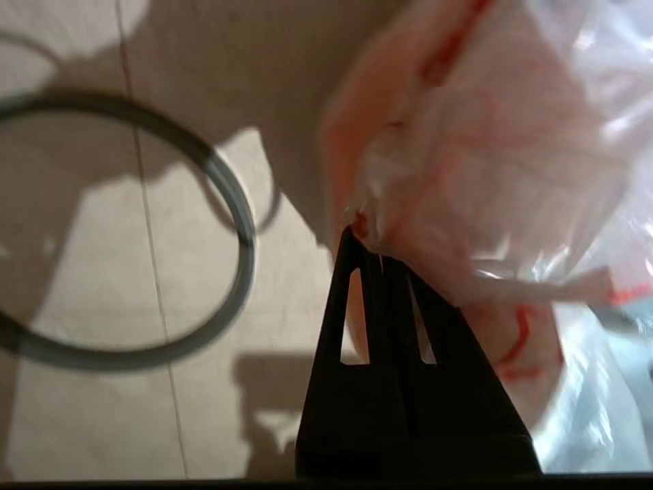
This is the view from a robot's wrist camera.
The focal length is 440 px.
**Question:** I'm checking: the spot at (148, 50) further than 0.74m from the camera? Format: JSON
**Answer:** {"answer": false}

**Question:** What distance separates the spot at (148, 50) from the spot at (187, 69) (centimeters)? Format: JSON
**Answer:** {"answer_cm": 3.0}

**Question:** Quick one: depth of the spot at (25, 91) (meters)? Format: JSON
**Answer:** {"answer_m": 0.334}

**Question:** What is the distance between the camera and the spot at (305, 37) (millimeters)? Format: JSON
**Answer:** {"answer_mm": 343}

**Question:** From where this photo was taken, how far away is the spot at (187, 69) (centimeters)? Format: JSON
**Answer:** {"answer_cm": 34.4}

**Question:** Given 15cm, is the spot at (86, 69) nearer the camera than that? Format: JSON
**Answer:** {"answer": false}

